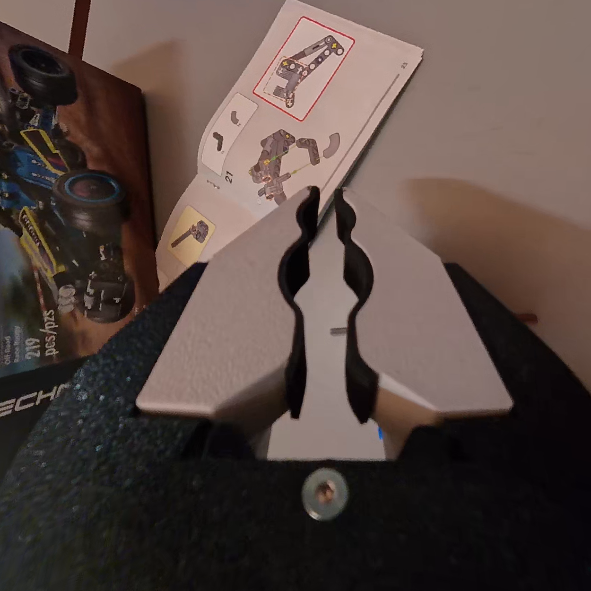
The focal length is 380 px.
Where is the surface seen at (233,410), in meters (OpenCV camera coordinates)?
(-0.010, 0.018, 0.070)

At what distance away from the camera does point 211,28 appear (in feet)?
0.83

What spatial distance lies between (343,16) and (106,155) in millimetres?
179

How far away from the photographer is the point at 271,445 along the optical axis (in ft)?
0.85

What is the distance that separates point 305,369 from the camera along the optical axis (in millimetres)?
85

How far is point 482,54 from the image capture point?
176mm

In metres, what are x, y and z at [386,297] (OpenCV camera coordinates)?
(0.021, 0.000, 0.086)

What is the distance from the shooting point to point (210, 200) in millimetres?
256

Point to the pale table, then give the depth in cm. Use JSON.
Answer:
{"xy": [587, 24], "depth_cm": 15.3}

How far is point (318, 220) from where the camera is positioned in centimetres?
12.2

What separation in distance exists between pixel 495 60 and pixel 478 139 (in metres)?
0.04

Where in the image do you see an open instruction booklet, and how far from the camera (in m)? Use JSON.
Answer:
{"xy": [292, 112], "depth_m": 0.223}

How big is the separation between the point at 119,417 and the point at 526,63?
223 mm

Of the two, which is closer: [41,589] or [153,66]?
[41,589]

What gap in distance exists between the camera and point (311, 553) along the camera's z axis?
51mm

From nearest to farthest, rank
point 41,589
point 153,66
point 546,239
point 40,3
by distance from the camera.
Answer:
point 41,589, point 546,239, point 153,66, point 40,3

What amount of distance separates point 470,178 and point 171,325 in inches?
6.74

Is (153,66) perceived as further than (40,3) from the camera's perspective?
No

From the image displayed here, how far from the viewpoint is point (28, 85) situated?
0.707 ft
